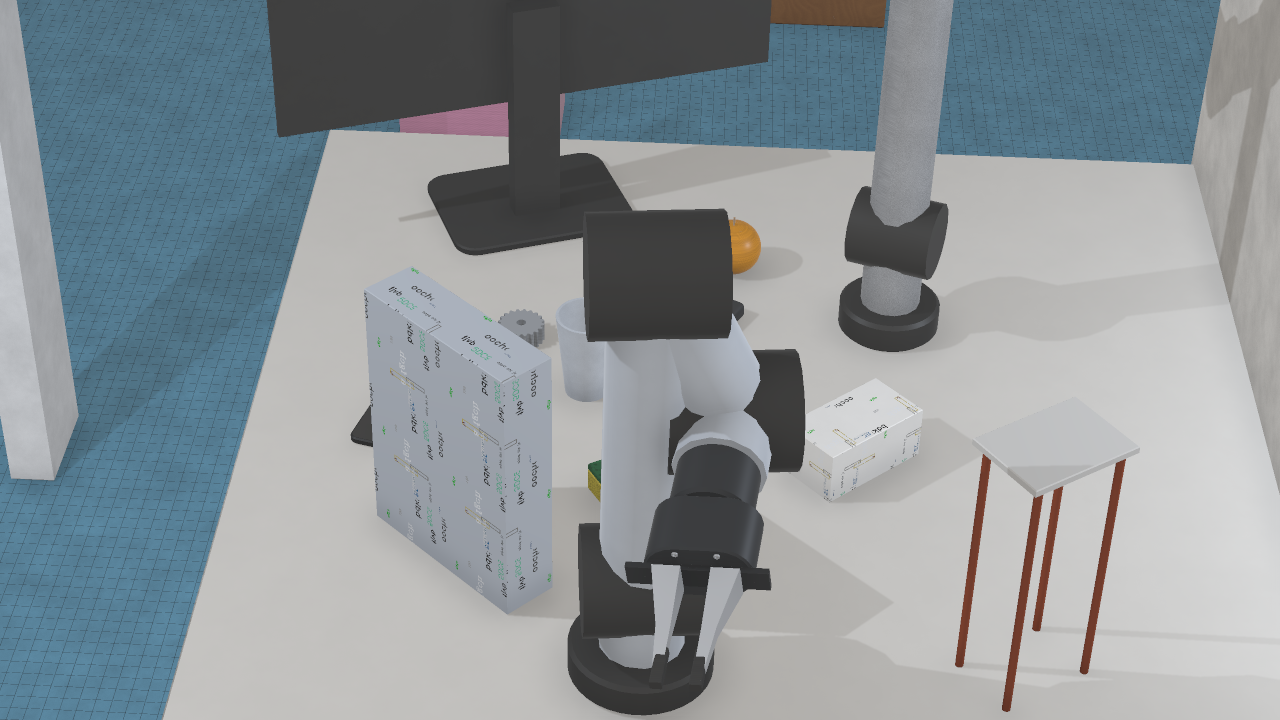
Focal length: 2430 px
How far is the gear at (525, 325) away from the monitor at (497, 64)?
a. 0.32 m
b. 0.51 m
-> a
Which is farther from the spot the photo was taken from, point (647, 82) or the box at (858, 439)?
a. point (647, 82)
b. the box at (858, 439)
-> a
From where this photo was taken, how far away is the monitor at (497, 64)?
a. 2.77 m
b. 1.36 m
-> a
Quick check: how far is point (313, 161) from the box at (858, 439)?
a. 4.14 m
b. 1.31 m
c. 2.33 m
-> c
Checking: how far is the gear at (525, 325) from my camera right now?
a. 1.44 m
b. 2.67 m
c. 9.21 m
d. 4.96 m
-> b
Is point (594, 395) less than 2 m from the camera?
a. No
b. Yes
-> a
Can you tell how far point (181, 538) is from the camera?
a. 3.70 m
b. 2.02 m
-> a
I'd like the distance from the camera to point (313, 161).
a. 10.06 m
b. 4.58 m
-> b
